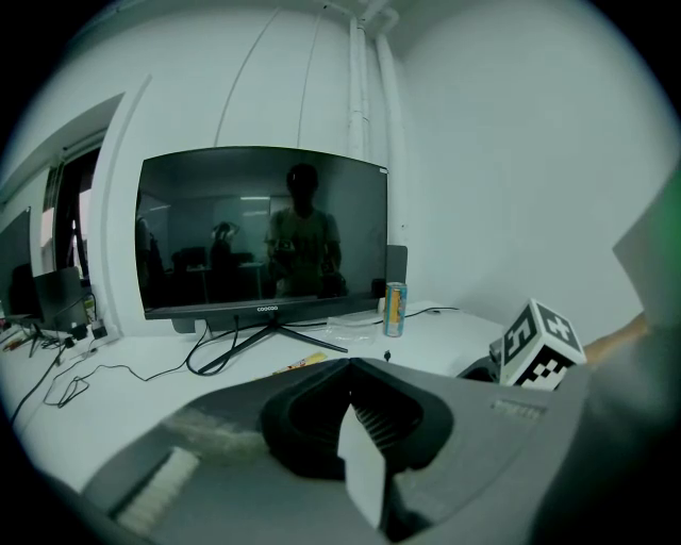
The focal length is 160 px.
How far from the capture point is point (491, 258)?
478 mm

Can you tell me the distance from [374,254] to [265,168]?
1.055 feet

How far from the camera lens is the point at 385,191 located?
1.294ft

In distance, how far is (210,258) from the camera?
0.266 meters

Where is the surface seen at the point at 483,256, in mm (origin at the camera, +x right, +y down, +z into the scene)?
(535, -75, 504)

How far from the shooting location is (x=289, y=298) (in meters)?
0.344

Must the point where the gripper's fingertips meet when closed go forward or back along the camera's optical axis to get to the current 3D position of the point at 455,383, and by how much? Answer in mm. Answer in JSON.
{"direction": "back", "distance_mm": 56}

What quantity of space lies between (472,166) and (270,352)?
0.946 metres

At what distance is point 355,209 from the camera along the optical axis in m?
0.370

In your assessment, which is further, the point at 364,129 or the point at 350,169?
the point at 364,129

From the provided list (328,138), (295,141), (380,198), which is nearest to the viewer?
(380,198)

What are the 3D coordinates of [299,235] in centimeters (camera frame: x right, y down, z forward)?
(-9.6, -8.5, 33.0)

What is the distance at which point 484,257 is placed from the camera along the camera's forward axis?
0.502 m

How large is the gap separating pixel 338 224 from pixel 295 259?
0.127 meters

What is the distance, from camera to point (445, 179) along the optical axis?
60.5 cm

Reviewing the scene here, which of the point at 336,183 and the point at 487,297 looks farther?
the point at 487,297

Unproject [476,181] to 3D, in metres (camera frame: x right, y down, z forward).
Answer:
(0.525, -0.377, 0.481)

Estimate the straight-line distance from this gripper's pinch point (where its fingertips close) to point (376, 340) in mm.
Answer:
323

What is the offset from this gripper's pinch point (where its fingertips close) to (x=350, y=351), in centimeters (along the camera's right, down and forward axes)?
(0.6, 12.5, 24.4)

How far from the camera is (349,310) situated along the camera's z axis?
1.762 feet

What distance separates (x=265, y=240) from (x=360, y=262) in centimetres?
22.4

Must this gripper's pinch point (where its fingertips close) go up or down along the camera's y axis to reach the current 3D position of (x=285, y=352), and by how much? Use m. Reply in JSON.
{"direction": "down", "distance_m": 0.125}

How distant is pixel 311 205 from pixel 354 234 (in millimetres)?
122

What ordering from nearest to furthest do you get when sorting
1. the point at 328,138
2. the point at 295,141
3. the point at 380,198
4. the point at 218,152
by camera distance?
the point at 218,152
the point at 380,198
the point at 295,141
the point at 328,138

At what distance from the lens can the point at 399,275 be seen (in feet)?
1.943

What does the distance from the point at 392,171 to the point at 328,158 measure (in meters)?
0.416

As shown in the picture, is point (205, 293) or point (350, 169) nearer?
point (205, 293)
